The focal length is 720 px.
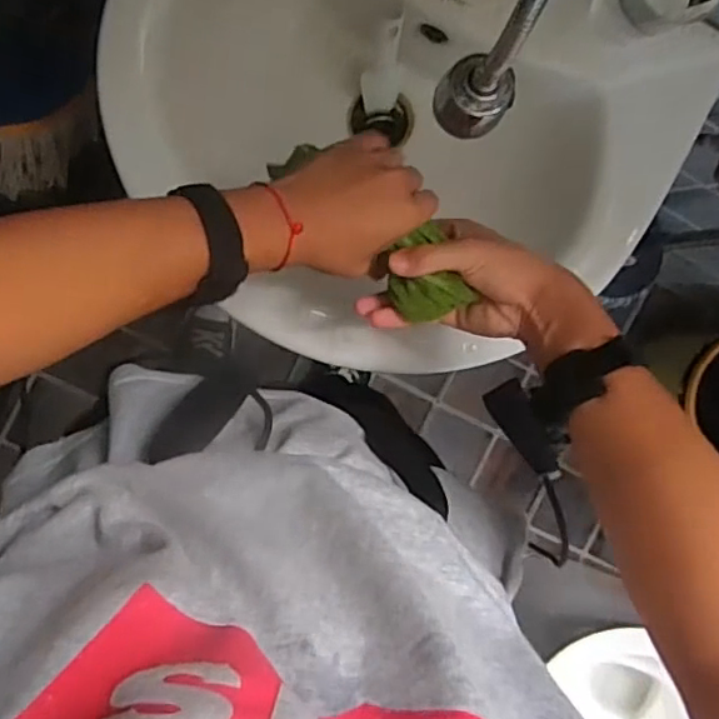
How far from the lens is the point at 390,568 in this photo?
310 mm

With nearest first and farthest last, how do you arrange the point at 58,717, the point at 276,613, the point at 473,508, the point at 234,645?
the point at 58,717 < the point at 234,645 < the point at 276,613 < the point at 473,508

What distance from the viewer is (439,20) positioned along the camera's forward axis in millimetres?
632

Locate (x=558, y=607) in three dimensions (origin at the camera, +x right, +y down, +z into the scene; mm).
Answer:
(331, 412, 1256)

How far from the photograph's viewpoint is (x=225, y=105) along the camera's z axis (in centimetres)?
66.8

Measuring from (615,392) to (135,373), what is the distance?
32.2 cm

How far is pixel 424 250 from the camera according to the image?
1.679ft

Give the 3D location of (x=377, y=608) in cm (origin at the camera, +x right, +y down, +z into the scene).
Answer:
(0.7, 10.0, 30.1)

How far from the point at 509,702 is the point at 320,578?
9.2 cm

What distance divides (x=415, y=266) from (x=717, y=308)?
1.141 metres

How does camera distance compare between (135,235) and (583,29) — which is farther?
(583,29)

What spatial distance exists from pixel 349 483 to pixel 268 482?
4.2cm

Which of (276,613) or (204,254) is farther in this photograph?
(204,254)

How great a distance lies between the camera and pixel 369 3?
64.2 centimetres

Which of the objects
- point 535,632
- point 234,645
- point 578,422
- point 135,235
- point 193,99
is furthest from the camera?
point 535,632

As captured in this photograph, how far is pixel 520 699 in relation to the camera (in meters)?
0.315

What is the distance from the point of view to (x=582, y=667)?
1.298 m

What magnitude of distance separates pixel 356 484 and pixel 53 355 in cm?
17.0

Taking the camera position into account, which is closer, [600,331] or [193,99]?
[600,331]

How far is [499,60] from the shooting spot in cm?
43.1

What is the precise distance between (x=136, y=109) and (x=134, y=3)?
0.086 m

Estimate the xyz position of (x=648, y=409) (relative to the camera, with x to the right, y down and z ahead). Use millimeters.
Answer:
(173, 29, 444)

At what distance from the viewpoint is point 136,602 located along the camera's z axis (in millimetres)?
257
